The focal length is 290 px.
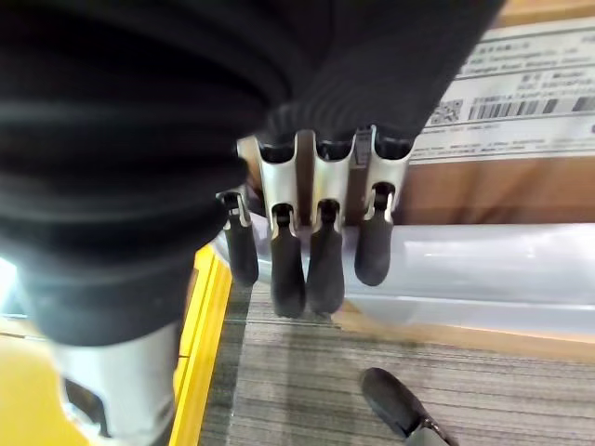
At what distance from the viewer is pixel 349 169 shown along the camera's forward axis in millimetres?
117

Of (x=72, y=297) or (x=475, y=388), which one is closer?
(x=72, y=297)

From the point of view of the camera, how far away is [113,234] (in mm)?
64

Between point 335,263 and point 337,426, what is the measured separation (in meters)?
0.588

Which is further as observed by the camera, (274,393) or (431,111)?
(274,393)

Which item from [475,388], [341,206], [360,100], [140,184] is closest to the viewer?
[140,184]

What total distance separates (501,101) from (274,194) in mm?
96

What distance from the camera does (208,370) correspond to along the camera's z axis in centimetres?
62.2

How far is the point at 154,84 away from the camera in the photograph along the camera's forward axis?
0.057 meters

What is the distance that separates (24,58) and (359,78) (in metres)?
0.069

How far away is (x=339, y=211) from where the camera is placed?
0.398ft

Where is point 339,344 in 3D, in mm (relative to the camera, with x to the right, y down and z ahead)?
(124, 232, 634)

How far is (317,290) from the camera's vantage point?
12.4 cm

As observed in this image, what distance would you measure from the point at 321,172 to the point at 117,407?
0.109 meters

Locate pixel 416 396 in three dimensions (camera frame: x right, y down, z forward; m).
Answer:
(0.253, 0.303, 0.559)

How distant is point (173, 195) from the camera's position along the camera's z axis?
0.065 metres

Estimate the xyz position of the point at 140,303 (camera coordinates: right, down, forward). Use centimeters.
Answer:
(-3.6, 1.7, 7.6)

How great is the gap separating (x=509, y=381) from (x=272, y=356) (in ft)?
1.472

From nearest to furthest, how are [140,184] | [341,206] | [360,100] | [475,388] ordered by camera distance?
[140,184] < [360,100] < [341,206] < [475,388]

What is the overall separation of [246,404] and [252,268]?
0.591m

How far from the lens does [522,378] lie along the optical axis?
528 mm

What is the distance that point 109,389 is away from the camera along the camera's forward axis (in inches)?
3.57
